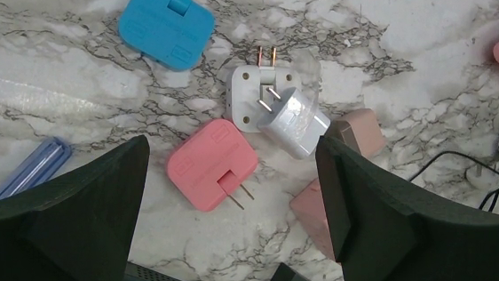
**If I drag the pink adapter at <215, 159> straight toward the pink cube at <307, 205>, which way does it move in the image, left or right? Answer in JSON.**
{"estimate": "right"}

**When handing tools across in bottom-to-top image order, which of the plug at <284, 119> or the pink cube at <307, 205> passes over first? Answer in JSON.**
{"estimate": "the pink cube"}

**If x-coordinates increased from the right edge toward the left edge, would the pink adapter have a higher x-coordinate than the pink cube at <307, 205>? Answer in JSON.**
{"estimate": "yes"}

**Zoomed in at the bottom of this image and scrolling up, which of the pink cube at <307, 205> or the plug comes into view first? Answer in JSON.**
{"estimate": "the pink cube"}

